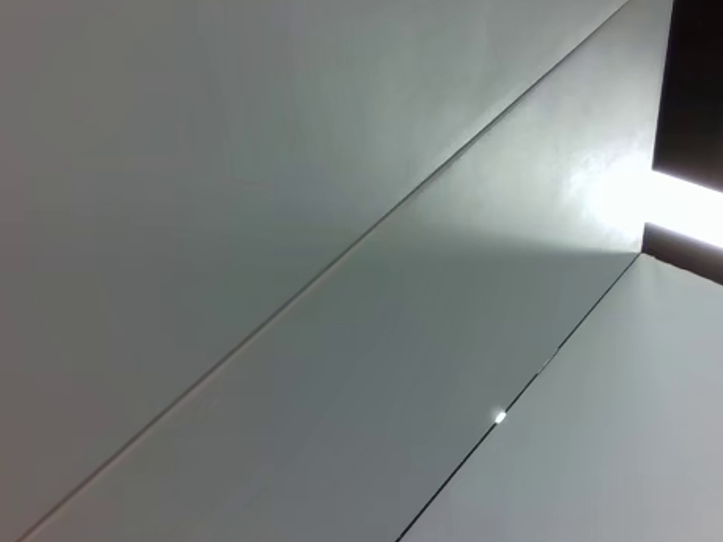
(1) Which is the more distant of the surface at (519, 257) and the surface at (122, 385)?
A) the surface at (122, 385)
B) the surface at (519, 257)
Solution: B)
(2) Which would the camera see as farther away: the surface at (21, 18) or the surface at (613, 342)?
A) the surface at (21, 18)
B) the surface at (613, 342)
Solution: B)
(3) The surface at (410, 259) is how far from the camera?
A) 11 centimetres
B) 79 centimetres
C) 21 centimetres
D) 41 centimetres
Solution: B)
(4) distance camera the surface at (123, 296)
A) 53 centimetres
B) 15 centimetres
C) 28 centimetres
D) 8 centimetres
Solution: A)
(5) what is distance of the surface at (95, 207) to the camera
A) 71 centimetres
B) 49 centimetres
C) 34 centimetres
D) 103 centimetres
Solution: B)
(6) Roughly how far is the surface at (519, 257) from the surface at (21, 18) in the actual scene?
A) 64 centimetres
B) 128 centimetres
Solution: A)
